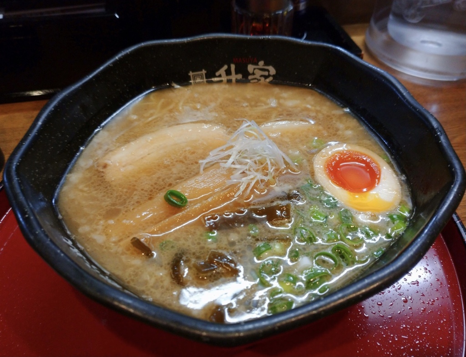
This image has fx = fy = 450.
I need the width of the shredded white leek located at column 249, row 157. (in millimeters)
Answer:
around 46mm
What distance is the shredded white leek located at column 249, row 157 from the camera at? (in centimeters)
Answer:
around 22.1cm
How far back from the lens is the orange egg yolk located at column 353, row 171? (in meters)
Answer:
around 0.225m
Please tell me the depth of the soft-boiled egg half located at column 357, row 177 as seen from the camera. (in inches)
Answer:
around 8.7in
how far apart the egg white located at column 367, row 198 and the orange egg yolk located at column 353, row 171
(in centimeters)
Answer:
around 1.8cm
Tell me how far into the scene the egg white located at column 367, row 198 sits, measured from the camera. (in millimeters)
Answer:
around 212mm
